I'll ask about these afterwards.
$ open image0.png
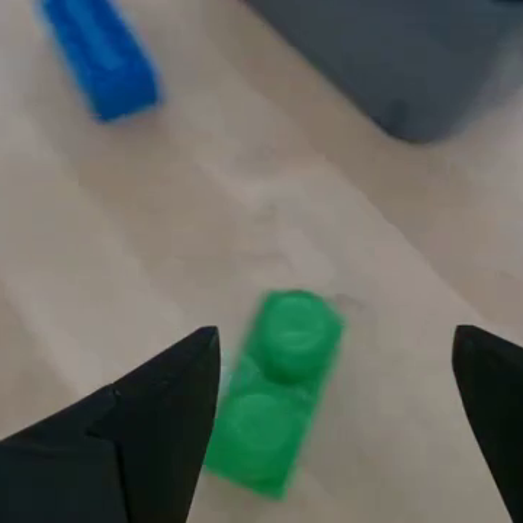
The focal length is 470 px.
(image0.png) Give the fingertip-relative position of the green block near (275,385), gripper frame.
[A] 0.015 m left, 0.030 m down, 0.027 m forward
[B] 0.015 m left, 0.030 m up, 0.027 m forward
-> A
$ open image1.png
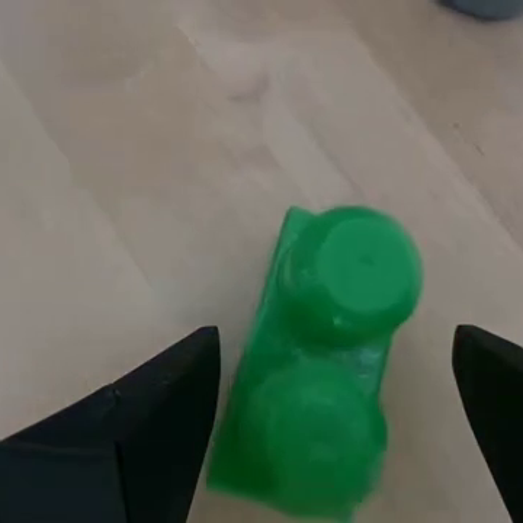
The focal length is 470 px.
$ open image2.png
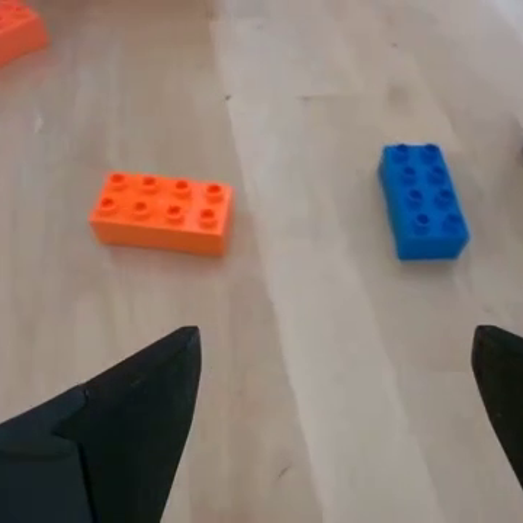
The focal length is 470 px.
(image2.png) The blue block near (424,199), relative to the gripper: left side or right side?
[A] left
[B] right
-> B
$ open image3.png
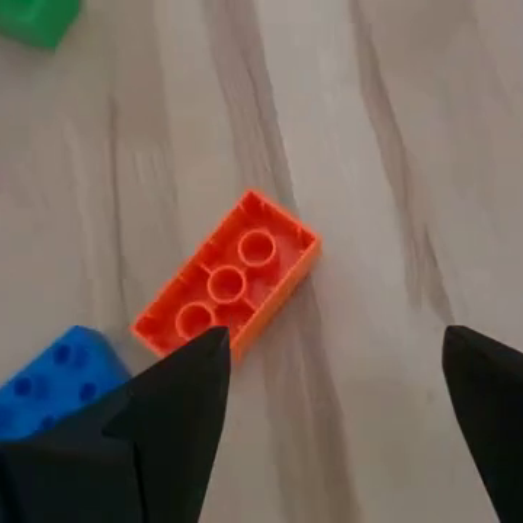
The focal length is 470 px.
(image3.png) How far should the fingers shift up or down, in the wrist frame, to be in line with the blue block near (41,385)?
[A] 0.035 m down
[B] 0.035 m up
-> A
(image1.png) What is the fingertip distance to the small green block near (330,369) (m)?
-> 0.020 m
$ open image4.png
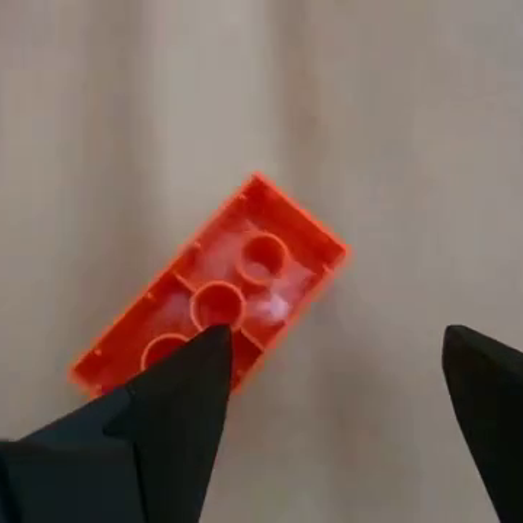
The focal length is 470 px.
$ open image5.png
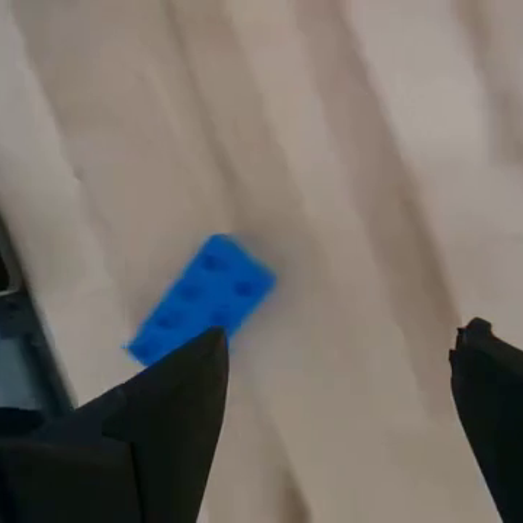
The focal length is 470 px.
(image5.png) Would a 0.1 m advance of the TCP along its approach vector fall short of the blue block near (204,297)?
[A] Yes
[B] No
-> B
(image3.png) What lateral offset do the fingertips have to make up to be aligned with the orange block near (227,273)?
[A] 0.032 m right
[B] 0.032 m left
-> B
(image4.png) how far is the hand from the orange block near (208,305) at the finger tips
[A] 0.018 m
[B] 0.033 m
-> B
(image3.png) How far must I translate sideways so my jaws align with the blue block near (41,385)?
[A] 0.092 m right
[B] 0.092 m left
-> B
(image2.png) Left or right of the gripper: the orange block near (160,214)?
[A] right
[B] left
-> B
